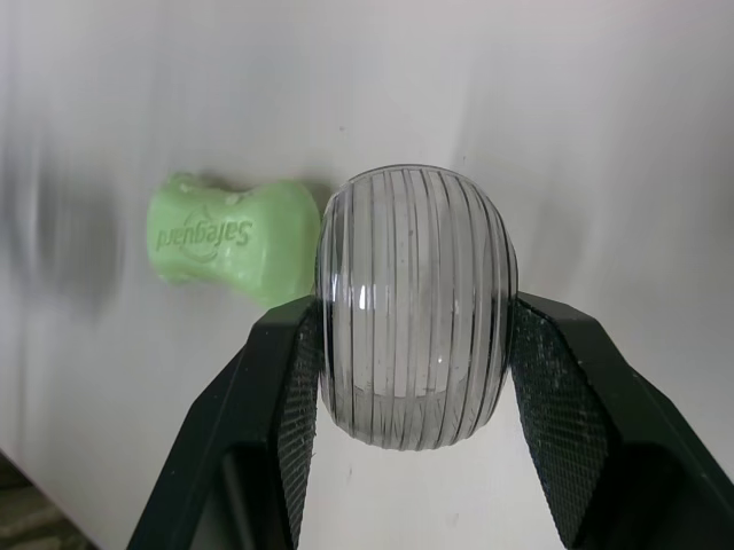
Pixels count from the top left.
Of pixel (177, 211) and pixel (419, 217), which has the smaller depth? Pixel (419, 217).
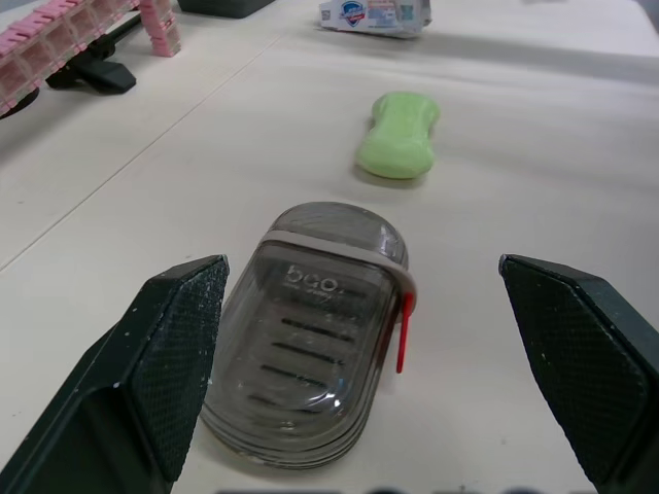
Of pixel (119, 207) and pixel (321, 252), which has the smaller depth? Pixel (321, 252).
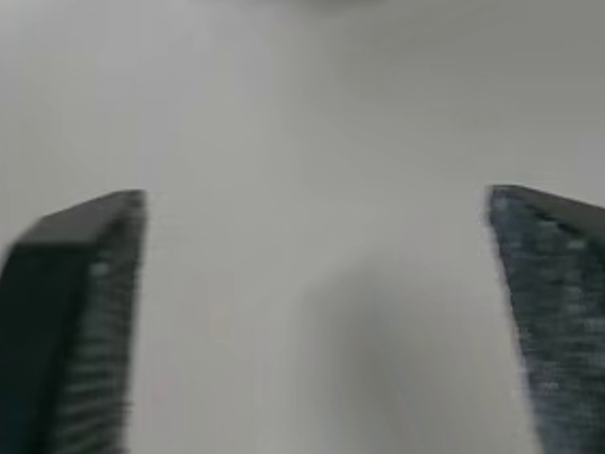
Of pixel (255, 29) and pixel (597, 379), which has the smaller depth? Pixel (597, 379).
